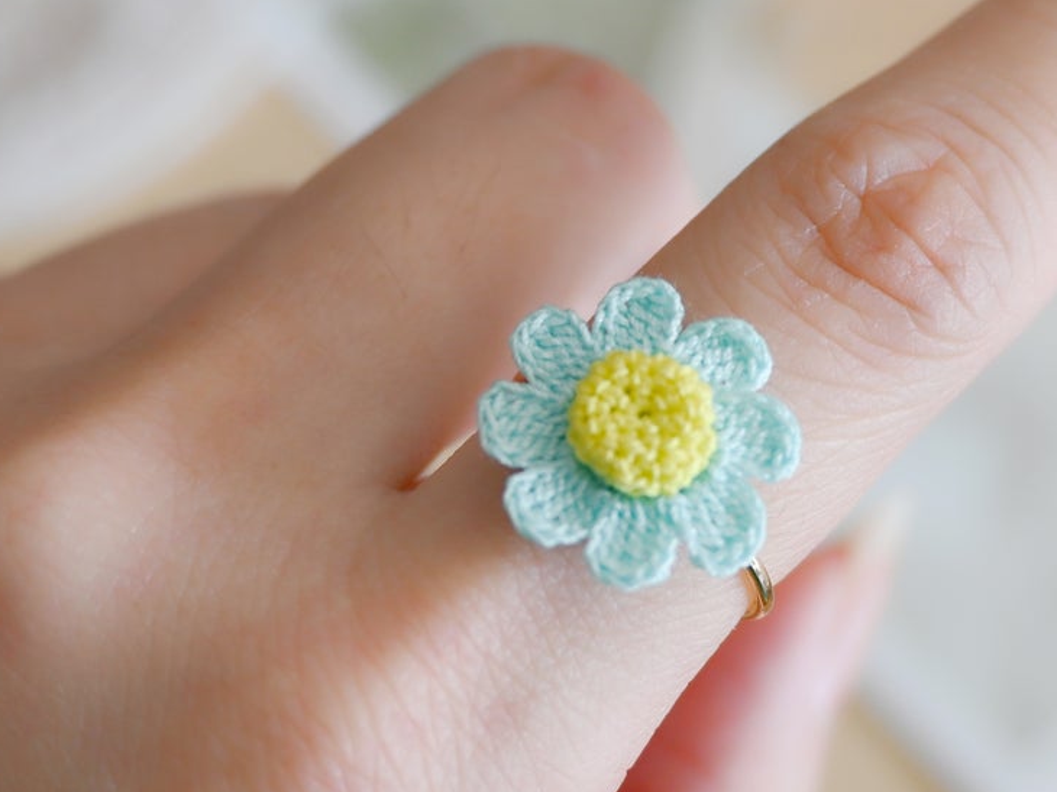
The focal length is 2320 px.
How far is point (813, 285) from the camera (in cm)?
16.4
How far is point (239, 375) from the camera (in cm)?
16.8
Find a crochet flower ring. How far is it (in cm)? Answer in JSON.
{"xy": [639, 437], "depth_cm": 15.1}
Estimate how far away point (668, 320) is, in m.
0.161
